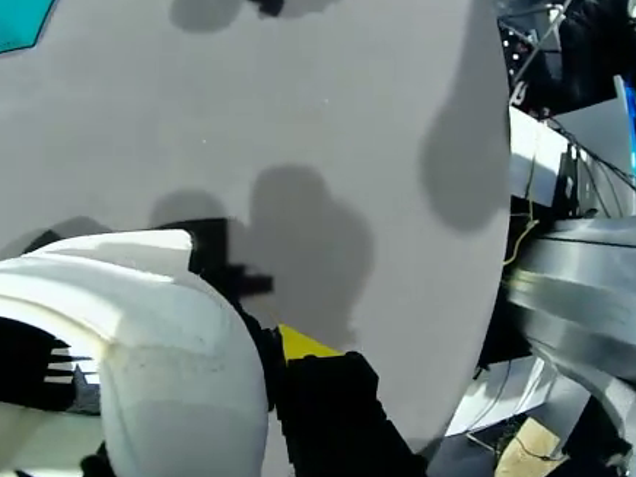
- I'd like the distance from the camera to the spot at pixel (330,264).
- 0.292 m from the camera.
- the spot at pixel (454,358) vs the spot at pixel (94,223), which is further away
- Probably the spot at pixel (454,358).
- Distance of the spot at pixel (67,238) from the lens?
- About 0.231 m.
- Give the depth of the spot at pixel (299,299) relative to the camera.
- 0.289 m from the camera.
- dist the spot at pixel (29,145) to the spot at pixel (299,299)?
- Best guess: 0.333 m.
